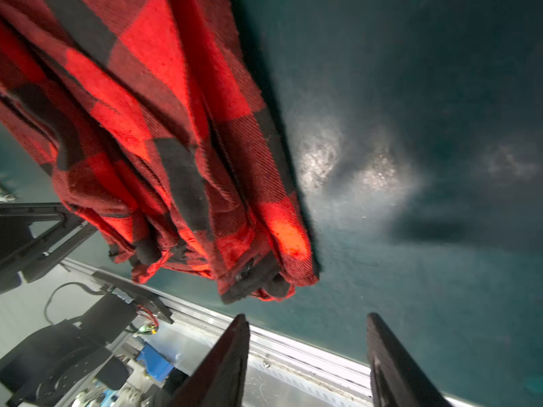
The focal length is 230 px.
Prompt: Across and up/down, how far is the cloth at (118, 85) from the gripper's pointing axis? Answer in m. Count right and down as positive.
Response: -0.080, -0.083

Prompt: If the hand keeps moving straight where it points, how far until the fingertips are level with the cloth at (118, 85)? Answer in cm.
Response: 5.2

